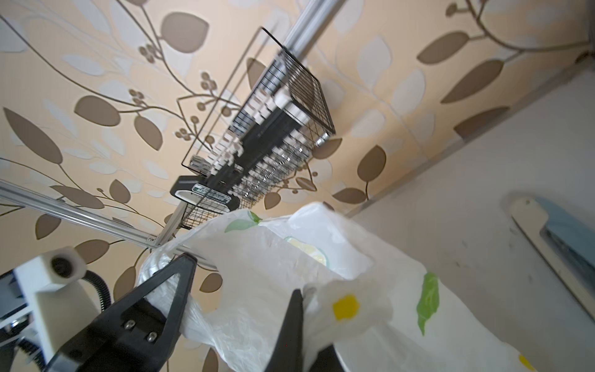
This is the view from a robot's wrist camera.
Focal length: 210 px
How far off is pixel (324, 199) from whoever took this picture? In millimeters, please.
653 mm.
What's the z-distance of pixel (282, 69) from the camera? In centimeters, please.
37.8 cm.
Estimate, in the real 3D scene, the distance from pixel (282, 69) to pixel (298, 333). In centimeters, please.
39.2 cm.
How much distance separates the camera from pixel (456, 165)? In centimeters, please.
46.4 cm.
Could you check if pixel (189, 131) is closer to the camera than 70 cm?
Yes.
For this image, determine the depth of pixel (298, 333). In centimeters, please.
6.7 cm.
